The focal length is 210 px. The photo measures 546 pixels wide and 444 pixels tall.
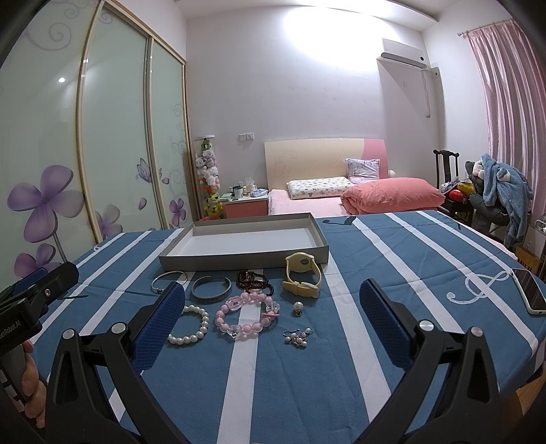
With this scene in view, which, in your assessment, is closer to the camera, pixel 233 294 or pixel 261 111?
pixel 233 294

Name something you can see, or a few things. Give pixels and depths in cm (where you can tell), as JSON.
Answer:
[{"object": "wide silver cuff", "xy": [211, 289], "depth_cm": 32.2}, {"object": "phone", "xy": [531, 290]}, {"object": "chair", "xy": [447, 165], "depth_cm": 187.7}, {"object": "empty grey tray", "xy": [239, 264], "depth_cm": 36.8}, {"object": "white pearl bracelet", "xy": [189, 324]}, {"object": "pink bead bracelet", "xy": [246, 316]}]

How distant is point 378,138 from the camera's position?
225.4cm

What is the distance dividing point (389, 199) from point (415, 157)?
70.92 inches

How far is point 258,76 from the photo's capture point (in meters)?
2.037

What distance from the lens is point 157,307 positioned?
0.075 meters

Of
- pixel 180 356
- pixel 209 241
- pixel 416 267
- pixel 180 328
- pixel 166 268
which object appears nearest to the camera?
pixel 180 356

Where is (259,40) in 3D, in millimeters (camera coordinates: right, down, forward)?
(-166, -2212, 1864)

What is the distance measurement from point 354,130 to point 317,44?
4.032ft

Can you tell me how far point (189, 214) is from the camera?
2.227m

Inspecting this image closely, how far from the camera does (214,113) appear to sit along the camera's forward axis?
85.65 inches

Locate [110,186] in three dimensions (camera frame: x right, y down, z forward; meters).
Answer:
(-1.009, -0.220, 1.007)

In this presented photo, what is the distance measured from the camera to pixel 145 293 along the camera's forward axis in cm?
30.8

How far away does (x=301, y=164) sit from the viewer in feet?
7.569

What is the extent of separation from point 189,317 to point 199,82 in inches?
104.68

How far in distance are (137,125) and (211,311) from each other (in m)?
1.630

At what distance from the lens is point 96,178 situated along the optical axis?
876mm

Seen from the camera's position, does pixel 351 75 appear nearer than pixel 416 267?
No
